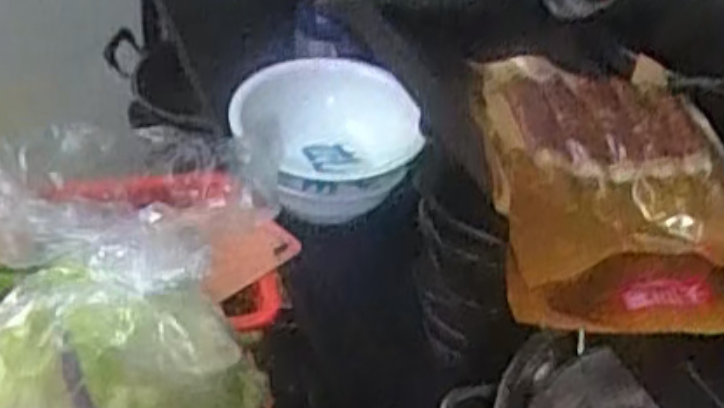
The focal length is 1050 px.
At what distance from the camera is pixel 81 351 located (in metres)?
0.65

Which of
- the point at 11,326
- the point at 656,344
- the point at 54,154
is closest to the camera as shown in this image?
the point at 656,344

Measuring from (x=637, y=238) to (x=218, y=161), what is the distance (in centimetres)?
66.7

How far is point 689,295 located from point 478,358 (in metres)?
0.52

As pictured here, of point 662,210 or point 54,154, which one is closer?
point 662,210

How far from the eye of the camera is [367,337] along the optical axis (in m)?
1.12

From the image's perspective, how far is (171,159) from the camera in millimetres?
1145

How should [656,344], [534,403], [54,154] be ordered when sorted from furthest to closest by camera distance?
[54,154] > [534,403] > [656,344]

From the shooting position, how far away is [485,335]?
3.236 ft

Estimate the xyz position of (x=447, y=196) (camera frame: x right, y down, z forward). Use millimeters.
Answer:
(82, -8, 1013)

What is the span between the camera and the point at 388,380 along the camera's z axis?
1067 millimetres

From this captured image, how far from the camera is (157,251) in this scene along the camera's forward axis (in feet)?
2.17

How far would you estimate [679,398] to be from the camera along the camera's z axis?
1.665 feet

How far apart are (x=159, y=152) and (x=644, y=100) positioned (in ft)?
2.08

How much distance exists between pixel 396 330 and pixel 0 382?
482mm

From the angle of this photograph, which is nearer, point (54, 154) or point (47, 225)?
point (47, 225)

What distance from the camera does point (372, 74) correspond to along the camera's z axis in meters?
1.28

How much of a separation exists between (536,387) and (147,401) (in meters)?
0.27

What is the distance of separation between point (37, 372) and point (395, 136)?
31.78 inches

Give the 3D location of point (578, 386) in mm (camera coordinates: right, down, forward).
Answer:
(156, 132, 752)

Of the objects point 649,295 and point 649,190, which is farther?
point 649,190

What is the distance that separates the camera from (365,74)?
1.29m

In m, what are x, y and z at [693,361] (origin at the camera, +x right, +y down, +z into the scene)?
(0.159, 0.076, 0.497)
